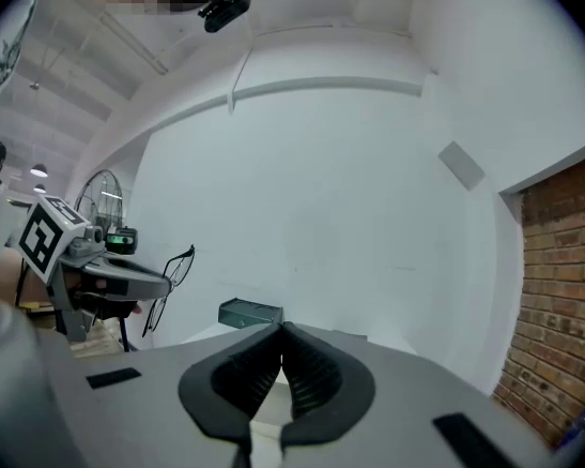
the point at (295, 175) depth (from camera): 83 centimetres
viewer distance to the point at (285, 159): 86 centimetres
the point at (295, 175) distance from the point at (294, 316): 71 centimetres
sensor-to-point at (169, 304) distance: 89 centimetres
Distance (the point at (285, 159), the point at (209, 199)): 52 centimetres
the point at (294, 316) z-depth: 72 centimetres
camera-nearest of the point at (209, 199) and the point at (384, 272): the point at (384, 272)
